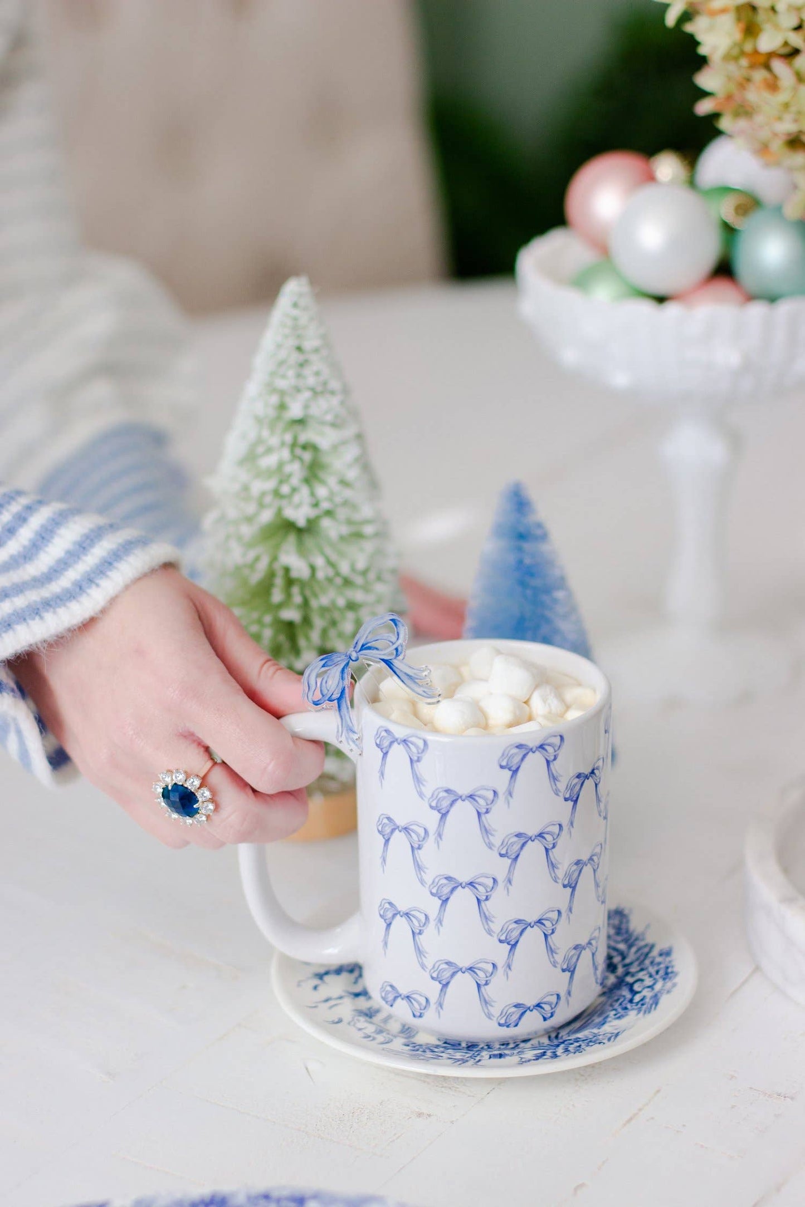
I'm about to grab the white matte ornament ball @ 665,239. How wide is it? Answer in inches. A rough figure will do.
Just about 2 inches.

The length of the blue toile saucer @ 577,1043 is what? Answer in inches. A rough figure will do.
About 6 inches, I think.

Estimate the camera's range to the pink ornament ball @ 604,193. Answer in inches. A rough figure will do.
Estimated at 39 inches.

